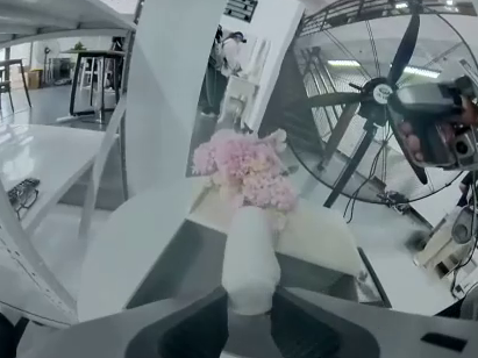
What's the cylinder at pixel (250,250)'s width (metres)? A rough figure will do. 0.04 m
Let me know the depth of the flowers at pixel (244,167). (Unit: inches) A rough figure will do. 8 in
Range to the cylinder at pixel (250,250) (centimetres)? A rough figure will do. 11 cm
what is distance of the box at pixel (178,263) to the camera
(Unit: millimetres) 208 mm
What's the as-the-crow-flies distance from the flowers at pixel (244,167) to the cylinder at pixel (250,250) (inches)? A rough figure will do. 5 in
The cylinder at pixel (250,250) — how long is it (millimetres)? 76 mm
